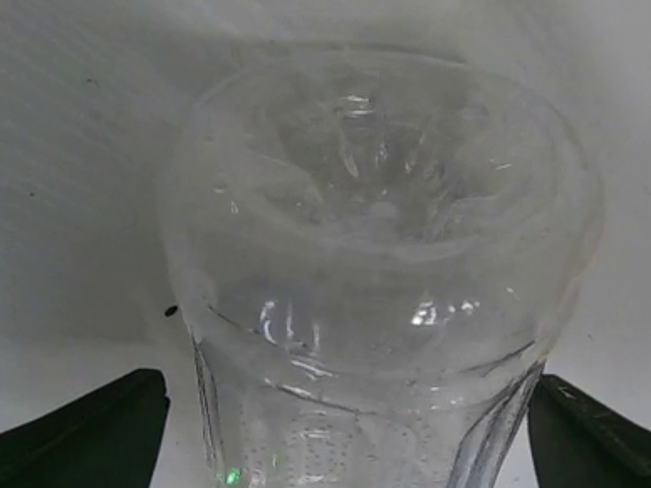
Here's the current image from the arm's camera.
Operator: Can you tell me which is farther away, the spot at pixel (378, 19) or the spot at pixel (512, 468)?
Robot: the spot at pixel (512, 468)
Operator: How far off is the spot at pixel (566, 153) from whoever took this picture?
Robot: 5.4 inches
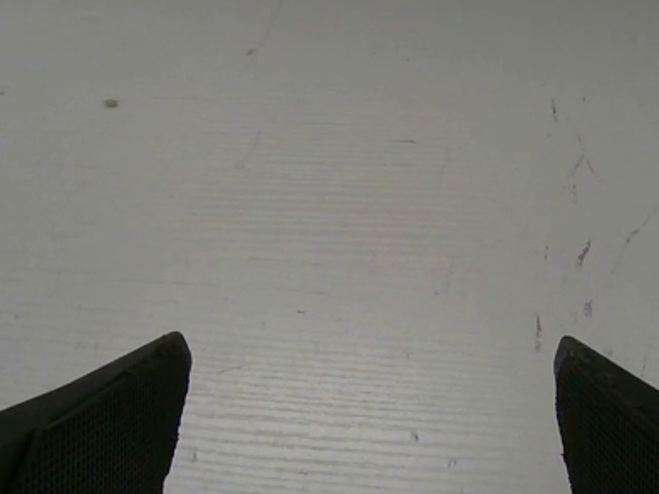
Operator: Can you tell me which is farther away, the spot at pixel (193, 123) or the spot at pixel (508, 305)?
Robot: the spot at pixel (193, 123)
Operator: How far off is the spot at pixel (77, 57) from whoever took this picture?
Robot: 13.8 inches
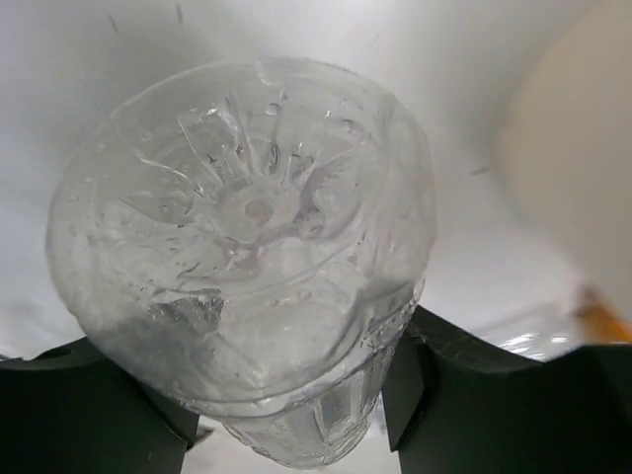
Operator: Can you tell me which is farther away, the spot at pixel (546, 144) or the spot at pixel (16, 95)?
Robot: the spot at pixel (546, 144)
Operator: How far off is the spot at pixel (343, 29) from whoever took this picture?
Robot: 7.0 inches
